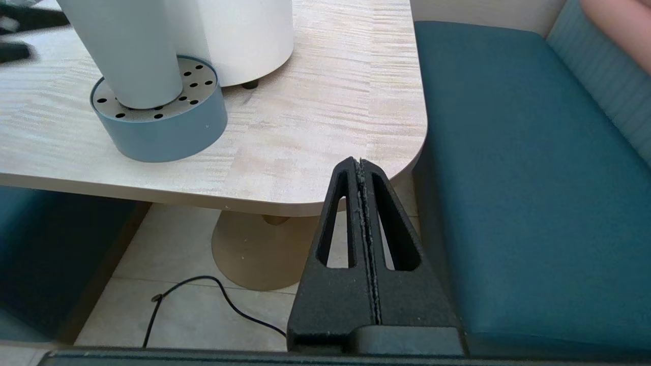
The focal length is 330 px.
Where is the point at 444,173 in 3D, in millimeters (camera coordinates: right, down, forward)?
(277, -24, 769)

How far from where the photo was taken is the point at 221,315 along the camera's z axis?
0.926 m

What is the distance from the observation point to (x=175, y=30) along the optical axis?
13.45 inches

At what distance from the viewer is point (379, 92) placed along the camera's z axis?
41.3 centimetres

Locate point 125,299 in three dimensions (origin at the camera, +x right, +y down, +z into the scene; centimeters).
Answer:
(-59.7, 34.5, 95.2)

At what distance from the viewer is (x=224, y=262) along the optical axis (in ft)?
3.334

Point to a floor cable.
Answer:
[204, 277]

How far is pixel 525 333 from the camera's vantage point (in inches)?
21.19

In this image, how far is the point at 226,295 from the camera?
962 mm

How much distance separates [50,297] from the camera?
74.3 cm

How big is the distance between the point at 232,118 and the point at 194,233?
0.843 m

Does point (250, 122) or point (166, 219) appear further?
point (166, 219)

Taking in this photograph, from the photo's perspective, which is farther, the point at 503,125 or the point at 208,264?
the point at 208,264

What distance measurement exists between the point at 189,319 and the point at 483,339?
763 mm

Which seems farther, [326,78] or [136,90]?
[326,78]

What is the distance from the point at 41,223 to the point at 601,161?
1.296m

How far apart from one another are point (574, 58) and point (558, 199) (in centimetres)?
72.6

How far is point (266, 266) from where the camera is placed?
1.005m
